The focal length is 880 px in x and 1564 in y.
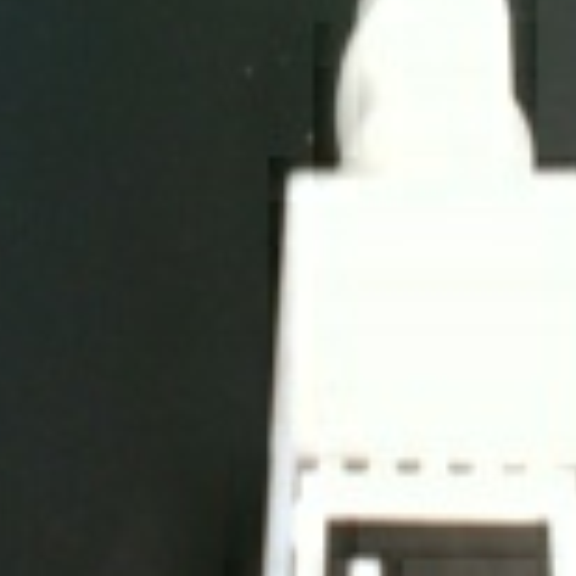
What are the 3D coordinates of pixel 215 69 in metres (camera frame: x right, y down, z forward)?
(-0.011, -0.019, 0.138)

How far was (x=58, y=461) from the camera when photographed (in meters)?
0.119

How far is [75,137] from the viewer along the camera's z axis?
0.136 metres

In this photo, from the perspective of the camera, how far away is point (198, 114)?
13.6 centimetres

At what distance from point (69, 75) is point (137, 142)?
0.046ft

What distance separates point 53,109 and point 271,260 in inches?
1.49

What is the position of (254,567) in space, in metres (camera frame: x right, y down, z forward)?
(-0.004, 0.020, 0.111)

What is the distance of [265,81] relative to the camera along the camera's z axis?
13.7 centimetres

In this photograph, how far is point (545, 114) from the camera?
0.129m

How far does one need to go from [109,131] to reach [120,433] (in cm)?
3.0

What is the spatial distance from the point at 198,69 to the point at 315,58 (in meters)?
0.018

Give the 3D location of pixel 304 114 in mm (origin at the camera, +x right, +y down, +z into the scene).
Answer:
(3, -15, 134)

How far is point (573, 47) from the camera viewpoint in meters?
0.133

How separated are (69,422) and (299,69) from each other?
1.78 inches

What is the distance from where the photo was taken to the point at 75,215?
132 millimetres

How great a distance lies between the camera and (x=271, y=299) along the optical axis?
12.4 cm

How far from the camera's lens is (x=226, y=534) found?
0.370 ft
